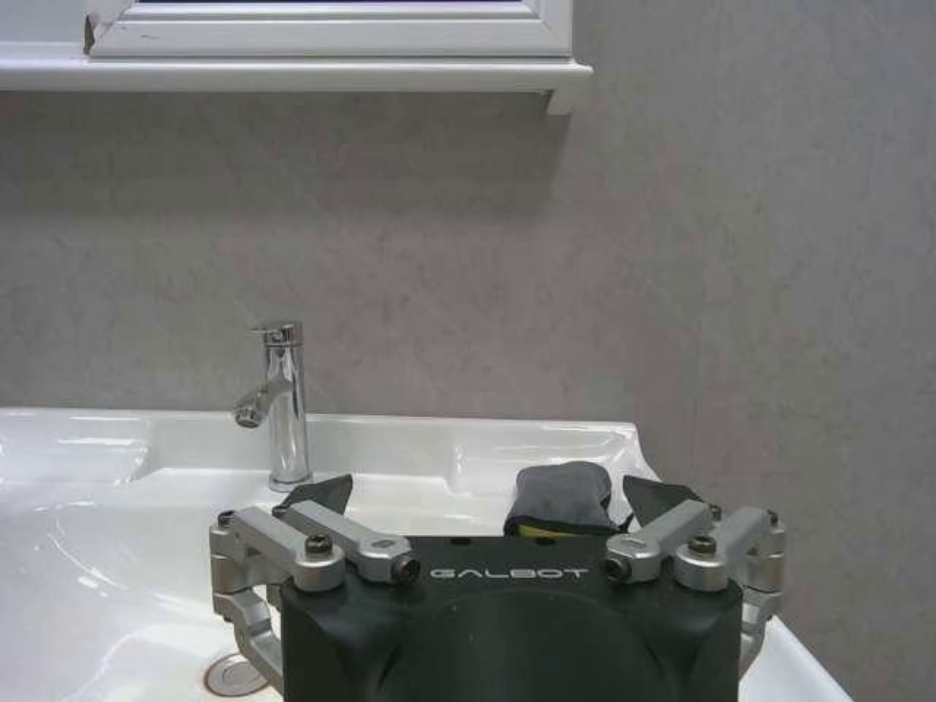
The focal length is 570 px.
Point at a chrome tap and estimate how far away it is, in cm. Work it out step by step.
Location: (284, 340)
Edges: (264, 325), (274, 490)
Size in pixels = sqrt((274 - 264)^2 + (490 - 325)^2) = 165 px
Physical size: about 19.2 cm
Distance = focal length * physical size / size in pixels = 570 * 19.2 / 165 = 66.3 cm
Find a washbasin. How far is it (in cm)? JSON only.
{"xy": [111, 496], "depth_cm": 63.3}
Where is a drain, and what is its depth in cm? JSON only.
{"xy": [231, 676], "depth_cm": 52.5}
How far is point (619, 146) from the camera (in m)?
0.66
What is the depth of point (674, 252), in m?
0.67
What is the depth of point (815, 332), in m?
0.68
